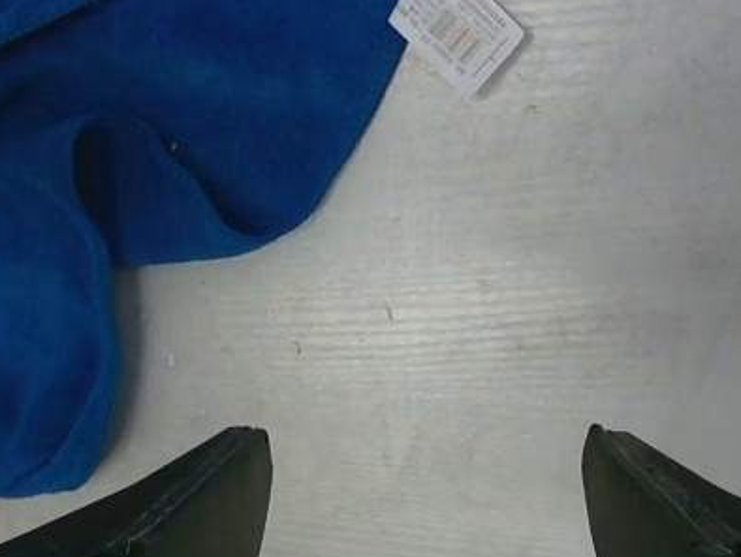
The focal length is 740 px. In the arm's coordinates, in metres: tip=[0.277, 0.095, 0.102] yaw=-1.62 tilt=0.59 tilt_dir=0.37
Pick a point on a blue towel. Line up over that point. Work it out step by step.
Blue towel: pixel (85, 85)
Spot straight below the gripper: (499, 297)
Offset right in the image ≈ -0.143 m
Offset up in the image ≈ 0.066 m
Image right, in the arm's axes = (cos(yaw), sin(yaw)) = (cos(-1.62), sin(-1.62)) = (-0.049, -0.999)
Image up, in the arm's axes = (-sin(yaw), cos(yaw)) = (0.999, -0.049)
Move = offset right · image right + offset up · image up = -0.143 · (-0.049, -0.999) + 0.066 · (0.999, -0.049) = (0.073, 0.140) m
Goal = tip + move = (0.277, 0.095) + (0.073, 0.140) = (0.350, 0.235) m
Length of the move = √(0.073² + 0.140²) = 0.158 m
Lined up to begin with (within 0.02 m)? 0.158 ≥ 0.02, so no
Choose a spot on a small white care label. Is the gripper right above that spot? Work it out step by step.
Small white care label: pixel (450, 19)
Spot straight below the gripper: (499, 297)
Offset right in the image ≈ -0.018 m
Offset up in the image ≈ 0.085 m
Image right, in the arm's axes = (cos(yaw), sin(yaw)) = (cos(-1.62), sin(-1.62)) = (-0.049, -0.999)
Image up, in the arm's axes = (-sin(yaw), cos(yaw)) = (0.999, -0.049)
Move = offset right · image right + offset up · image up = -0.018 · (-0.049, -0.999) + 0.085 · (0.999, -0.049) = (0.086, 0.014) m
Goal = tip + move = (0.277, 0.095) + (0.086, 0.014) = (0.363, 0.109) m
Length of the move = √(0.086² + 0.014²) = 0.087 m
Lined up (within 0.02 m)? 0.087 ≥ 0.02, so no
